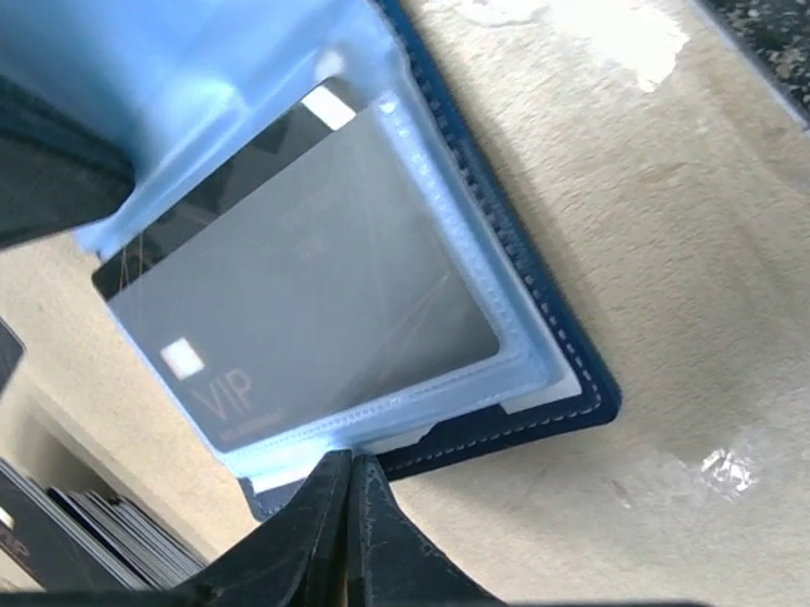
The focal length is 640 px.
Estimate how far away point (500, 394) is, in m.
0.119
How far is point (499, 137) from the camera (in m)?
0.106
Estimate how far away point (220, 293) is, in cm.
13.3
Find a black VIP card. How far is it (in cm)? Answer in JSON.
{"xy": [294, 304], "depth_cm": 12.6}
